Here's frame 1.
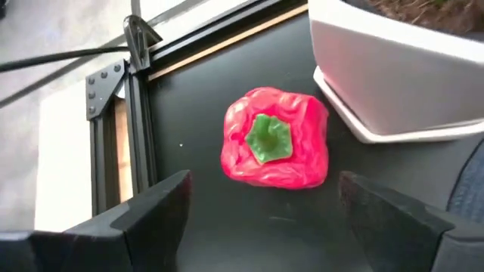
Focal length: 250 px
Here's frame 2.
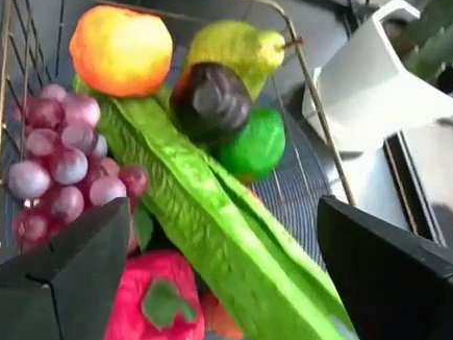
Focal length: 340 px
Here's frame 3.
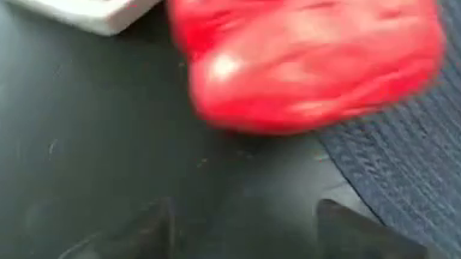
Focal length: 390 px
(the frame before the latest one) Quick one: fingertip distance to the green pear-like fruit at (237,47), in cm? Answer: Around 16.5 cm, I'd say.
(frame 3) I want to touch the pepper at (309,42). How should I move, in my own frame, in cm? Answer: Go 1.4 cm to the right, 4.7 cm up and 0.2 cm forward.
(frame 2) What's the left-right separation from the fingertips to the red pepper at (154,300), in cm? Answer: That's 3.6 cm to the left.
